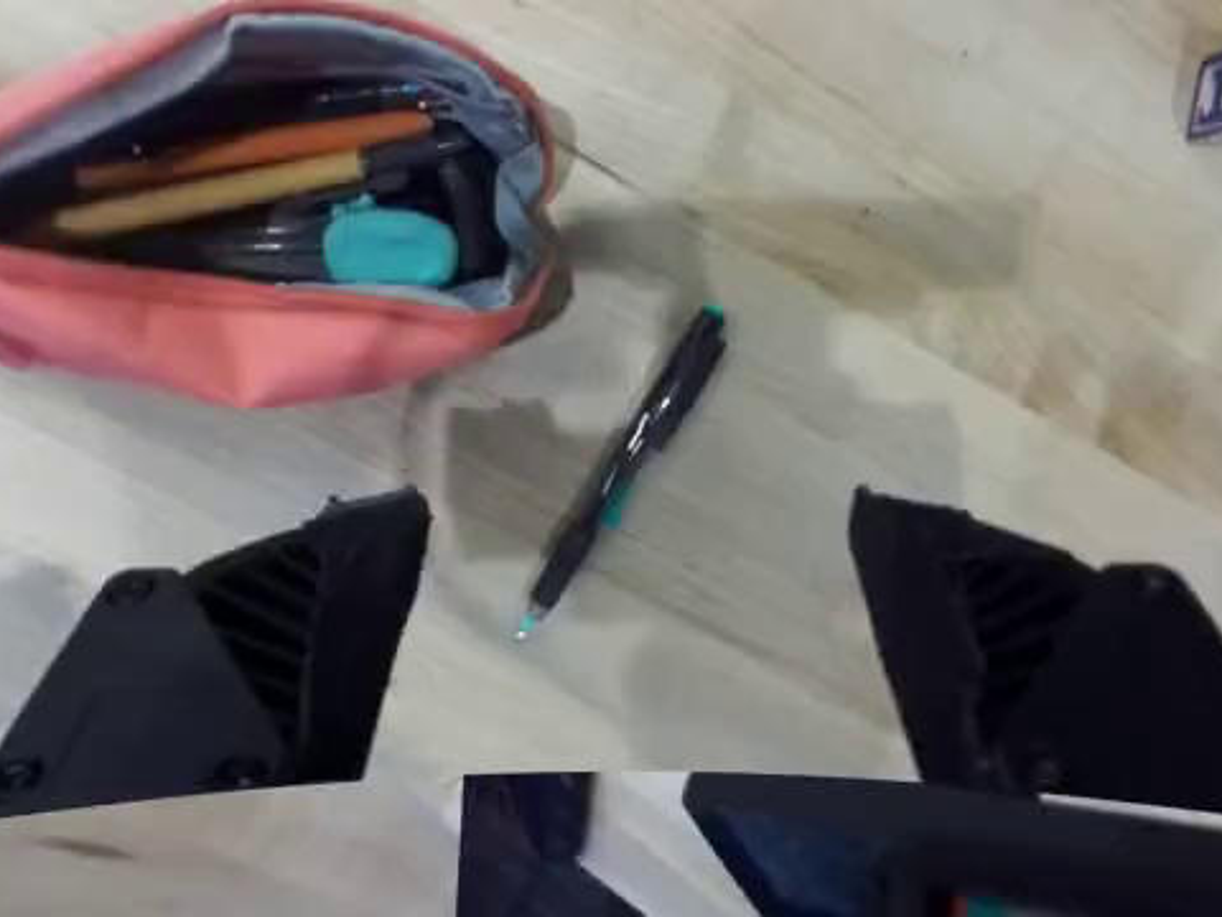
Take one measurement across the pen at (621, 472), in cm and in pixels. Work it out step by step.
True span ≈ 14.6 cm
Opposite edges: (517, 634), (723, 316)
Span in pixels = √((723 - 517)² + (634 - 316)²) = 379 px
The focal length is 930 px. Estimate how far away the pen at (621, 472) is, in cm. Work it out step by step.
Distance = focal length × true span / span in pixels = 930 × 14.6 / 379 = 35.8 cm
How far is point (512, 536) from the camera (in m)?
0.355
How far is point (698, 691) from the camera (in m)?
0.370
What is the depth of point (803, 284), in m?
0.341
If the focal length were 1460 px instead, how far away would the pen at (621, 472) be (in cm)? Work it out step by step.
Distance = focal length × true span / span in pixels = 1460 × 14.6 / 379 = 56.2 cm
